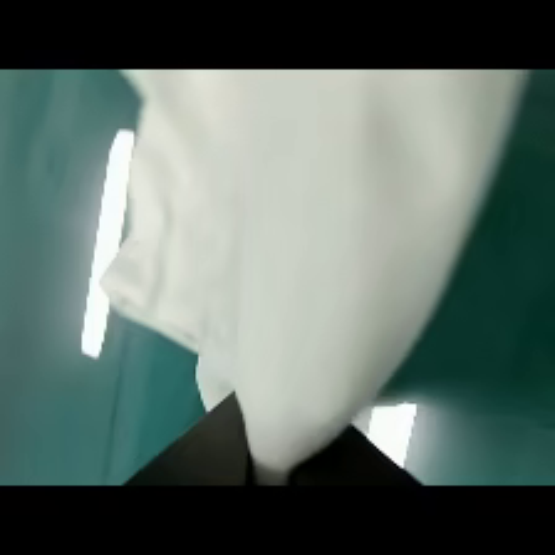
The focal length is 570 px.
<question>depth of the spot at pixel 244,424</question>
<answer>13.5 cm</answer>
